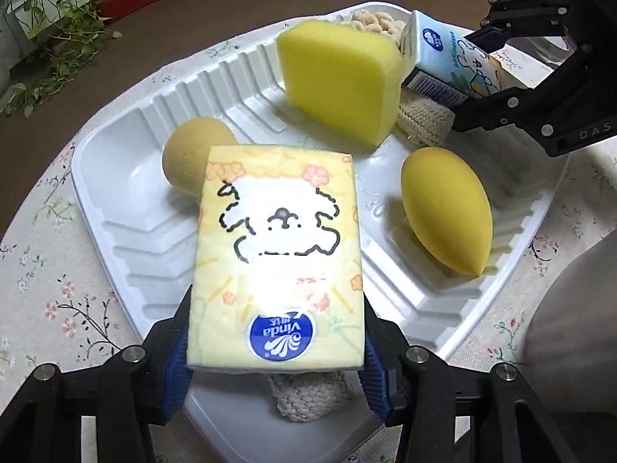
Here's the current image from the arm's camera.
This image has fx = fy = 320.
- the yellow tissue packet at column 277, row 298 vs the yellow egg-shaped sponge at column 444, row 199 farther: the yellow egg-shaped sponge
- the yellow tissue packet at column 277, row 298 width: 5.0 cm
